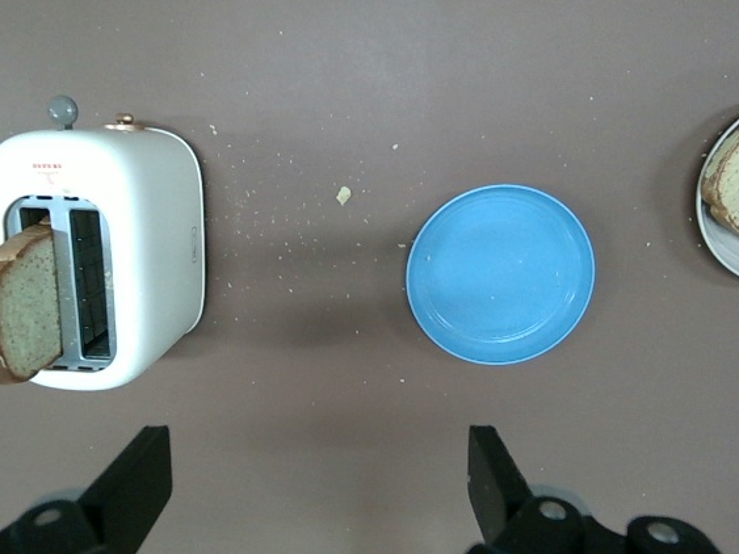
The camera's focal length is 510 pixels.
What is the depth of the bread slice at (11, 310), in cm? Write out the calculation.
Physical size ≈ 10.4 cm
Edges: (6, 242), (17, 381)
Size in the image = √((17 − 6)² + (381 − 242)²) = 139 px
Depth = focal length × physical size ÷ size in the image = 510 × 10.4 ÷ 139 = 38.2 cm
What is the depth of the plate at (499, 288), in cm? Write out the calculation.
Physical size ≈ 19.9 cm
Edges: (434, 340), (566, 208)
Size in the image = √((566 − 434)² + (340 − 208)²) = 187 px
Depth = focal length × physical size ÷ size in the image = 510 × 19.9 ÷ 187 = 54.3 cm
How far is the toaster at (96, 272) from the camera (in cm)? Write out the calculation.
Physical size ≈ 21.8 cm
Edges: (91, 129), (101, 389)
Size in the image = √((101 − 91)² + (389 − 129)²) = 260 px
Depth = focal length × physical size ÷ size in the image = 510 × 21.8 ÷ 260 = 42.8 cm
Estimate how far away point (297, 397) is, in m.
0.607
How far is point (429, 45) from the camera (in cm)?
51.7
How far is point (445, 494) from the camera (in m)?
0.626
